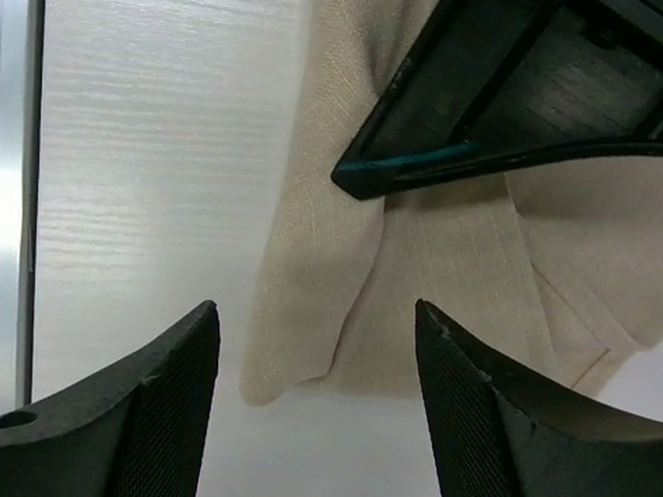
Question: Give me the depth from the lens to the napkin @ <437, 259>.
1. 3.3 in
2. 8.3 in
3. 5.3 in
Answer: 2

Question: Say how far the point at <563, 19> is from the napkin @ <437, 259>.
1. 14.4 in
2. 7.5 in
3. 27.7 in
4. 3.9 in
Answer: 4

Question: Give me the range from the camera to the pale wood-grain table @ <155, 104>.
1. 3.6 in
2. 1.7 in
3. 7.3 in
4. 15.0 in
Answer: 3

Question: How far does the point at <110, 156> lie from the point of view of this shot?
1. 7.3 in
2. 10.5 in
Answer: 1

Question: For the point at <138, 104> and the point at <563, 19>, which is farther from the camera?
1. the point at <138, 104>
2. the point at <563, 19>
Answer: 1

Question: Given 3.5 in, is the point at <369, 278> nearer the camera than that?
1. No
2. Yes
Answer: 1

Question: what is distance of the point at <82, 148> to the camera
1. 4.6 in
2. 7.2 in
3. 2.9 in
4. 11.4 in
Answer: 2

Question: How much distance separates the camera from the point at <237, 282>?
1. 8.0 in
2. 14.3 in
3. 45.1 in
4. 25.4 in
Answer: 1

